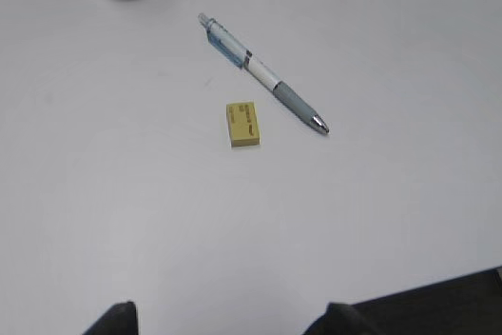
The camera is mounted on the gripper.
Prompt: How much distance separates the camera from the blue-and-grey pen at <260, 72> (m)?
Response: 0.376 m

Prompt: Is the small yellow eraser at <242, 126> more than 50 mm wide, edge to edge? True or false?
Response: false

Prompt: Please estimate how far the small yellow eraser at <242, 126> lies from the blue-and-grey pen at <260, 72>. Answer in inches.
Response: 2.1 in

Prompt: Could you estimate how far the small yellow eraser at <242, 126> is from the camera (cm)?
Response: 35.3 cm

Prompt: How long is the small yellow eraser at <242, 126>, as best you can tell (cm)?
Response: 3.4 cm

